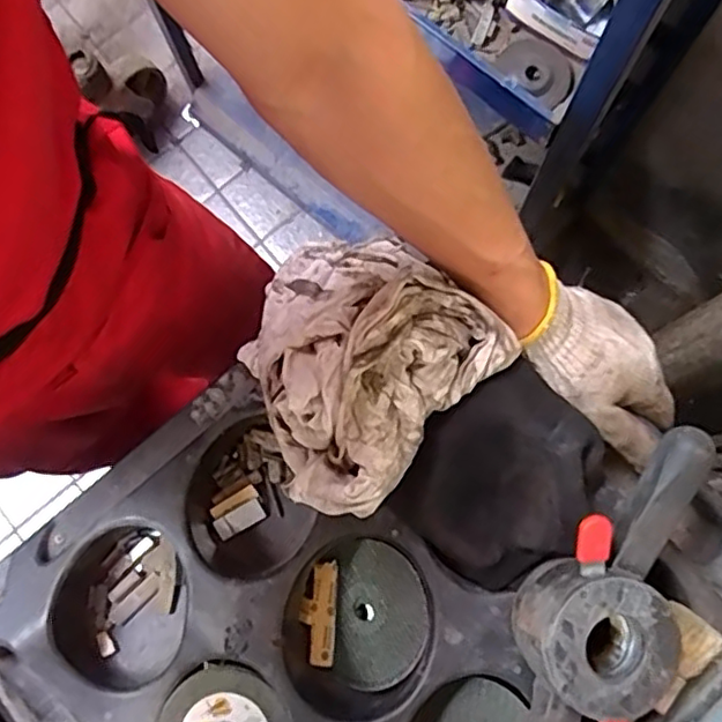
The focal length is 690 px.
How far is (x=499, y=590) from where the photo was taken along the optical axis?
466 mm

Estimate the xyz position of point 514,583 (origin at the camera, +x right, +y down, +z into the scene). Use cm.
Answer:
(10.4, 15.1, 46.4)

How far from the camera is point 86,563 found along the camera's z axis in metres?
0.55

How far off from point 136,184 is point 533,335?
328mm

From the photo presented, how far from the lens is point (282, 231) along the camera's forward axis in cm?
152.5

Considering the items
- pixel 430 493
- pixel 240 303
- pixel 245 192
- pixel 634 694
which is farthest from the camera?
pixel 245 192

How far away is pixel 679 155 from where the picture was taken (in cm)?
112.2

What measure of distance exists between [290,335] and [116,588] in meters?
0.25

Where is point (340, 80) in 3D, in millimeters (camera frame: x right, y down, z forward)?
(-10, -136, 336)

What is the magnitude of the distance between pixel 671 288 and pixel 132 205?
3.989ft

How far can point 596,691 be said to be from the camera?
1.295ft

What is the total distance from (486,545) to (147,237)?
367mm

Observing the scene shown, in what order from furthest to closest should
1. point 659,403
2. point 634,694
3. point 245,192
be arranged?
point 245,192 → point 659,403 → point 634,694

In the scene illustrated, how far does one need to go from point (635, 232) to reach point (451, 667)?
1.14 metres

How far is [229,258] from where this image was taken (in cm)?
73.9

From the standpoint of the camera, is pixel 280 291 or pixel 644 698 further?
pixel 280 291

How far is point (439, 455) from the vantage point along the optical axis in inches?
18.01

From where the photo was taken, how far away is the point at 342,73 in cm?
33.3

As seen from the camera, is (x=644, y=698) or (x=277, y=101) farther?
(x=644, y=698)

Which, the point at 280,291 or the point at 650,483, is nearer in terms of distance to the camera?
the point at 650,483

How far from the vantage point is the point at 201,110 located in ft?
5.03

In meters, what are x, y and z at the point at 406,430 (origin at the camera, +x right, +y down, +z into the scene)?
(0.028, 0.043, 0.426)

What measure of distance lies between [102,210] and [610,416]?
402 mm
